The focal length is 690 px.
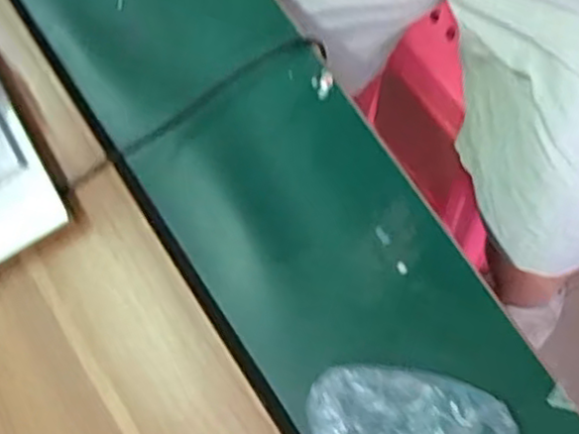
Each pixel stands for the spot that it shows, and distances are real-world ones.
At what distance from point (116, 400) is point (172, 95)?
0.238 metres

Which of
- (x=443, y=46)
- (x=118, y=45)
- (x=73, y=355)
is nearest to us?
(x=73, y=355)

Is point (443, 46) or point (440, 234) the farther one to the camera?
point (443, 46)

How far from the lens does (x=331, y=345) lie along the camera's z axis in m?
0.504

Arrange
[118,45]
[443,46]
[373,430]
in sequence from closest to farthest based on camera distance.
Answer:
[373,430] → [118,45] → [443,46]

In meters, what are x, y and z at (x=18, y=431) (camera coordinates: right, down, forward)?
(-0.190, 0.152, 0.486)

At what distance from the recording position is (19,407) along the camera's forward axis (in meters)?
0.492

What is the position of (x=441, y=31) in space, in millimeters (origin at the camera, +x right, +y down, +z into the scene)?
(189, -227, 862)

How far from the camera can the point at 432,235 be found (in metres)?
0.513

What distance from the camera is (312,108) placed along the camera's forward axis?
1.804 ft

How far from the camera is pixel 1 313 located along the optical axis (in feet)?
1.655

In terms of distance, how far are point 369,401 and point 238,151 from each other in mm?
219

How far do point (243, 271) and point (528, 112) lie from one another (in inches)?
11.71

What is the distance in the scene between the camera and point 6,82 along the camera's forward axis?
54.1 centimetres

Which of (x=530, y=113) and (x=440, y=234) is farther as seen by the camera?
(x=530, y=113)

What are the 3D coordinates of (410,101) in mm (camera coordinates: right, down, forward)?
(180, -167, 1022)

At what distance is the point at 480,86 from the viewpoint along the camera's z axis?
27.29 inches

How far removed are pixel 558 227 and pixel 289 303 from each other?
265mm

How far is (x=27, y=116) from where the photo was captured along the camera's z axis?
532 mm

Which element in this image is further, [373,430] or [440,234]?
[440,234]

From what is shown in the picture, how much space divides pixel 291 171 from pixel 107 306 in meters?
0.169

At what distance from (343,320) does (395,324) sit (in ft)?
0.126

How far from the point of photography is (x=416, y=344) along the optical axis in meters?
0.494
